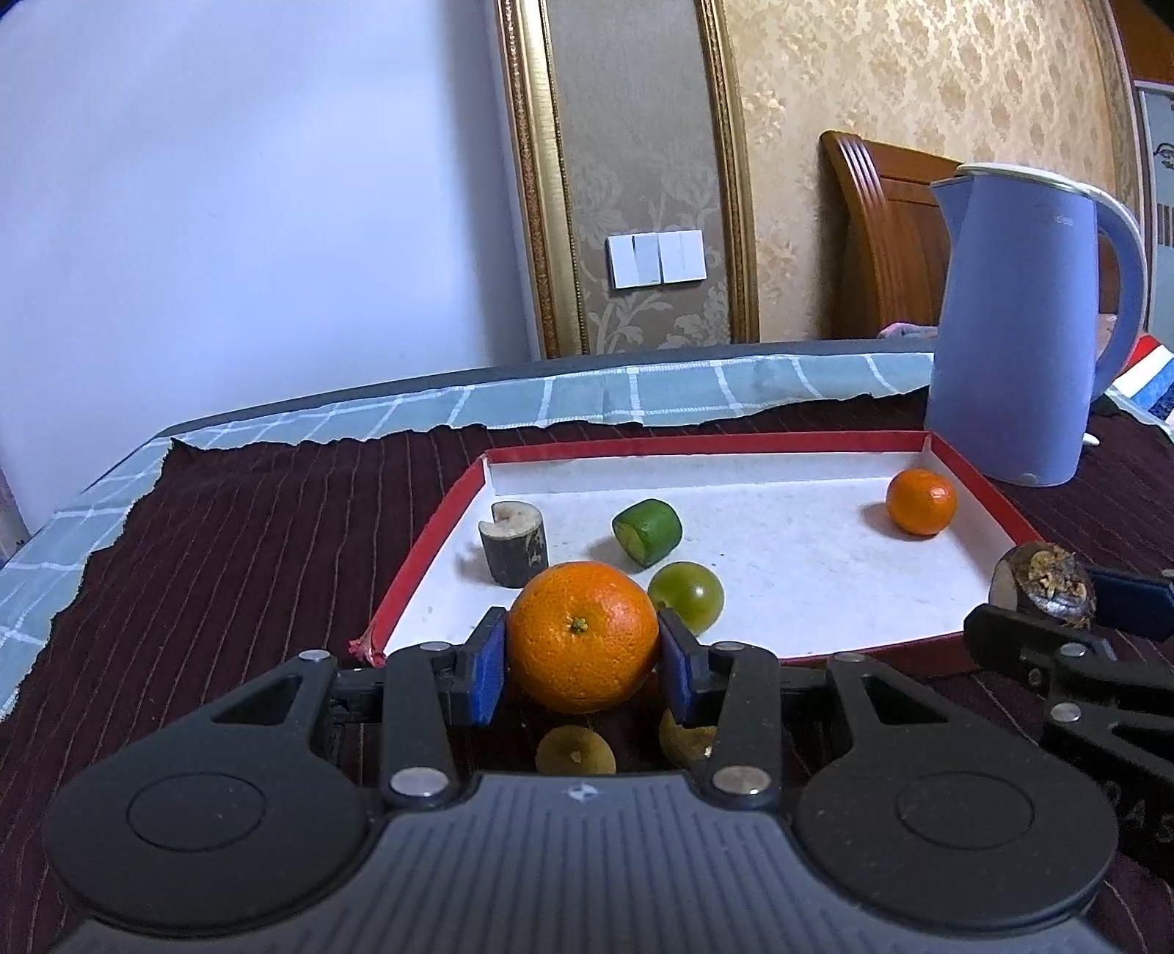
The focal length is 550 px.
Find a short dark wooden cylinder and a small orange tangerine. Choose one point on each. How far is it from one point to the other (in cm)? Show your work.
Short dark wooden cylinder: at (513, 543), depth ≈ 27.3 cm
Small orange tangerine: at (920, 501), depth ≈ 27.1 cm
Offset in the image plane ≈ 22.7 cm
Depth offset = 27.3 − 27.1 = 0.2 cm
Distance = √(offset in the image plane² + depth offset²) = √(22.7² + 0.2²) = 22.7 cm
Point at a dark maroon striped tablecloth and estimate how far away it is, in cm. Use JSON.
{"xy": [219, 557], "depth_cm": 34.7}
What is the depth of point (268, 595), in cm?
30.3
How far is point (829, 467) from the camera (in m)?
0.344
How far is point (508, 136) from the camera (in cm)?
74.2
